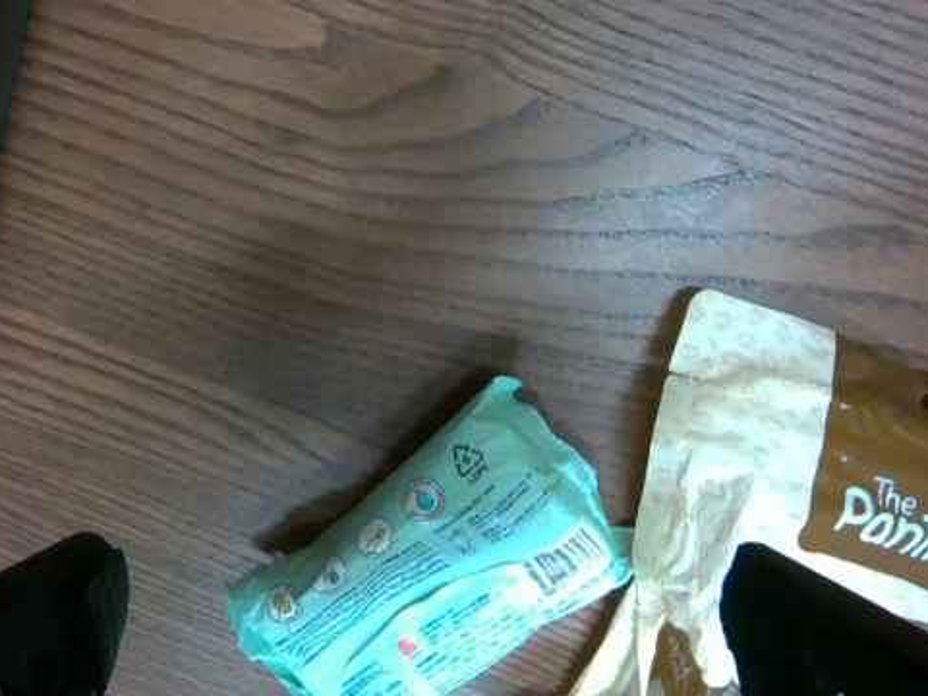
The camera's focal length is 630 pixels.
Q1. With the gripper at the image centre, which of its sides is more likely to bump the brown snack bag @ x=845, y=457, left or right?
A1. Right.

Q2. In the picture, is moving to the brown snack bag @ x=845, y=457 from the centre a move towards or away from the left edge?
A2. Away from.

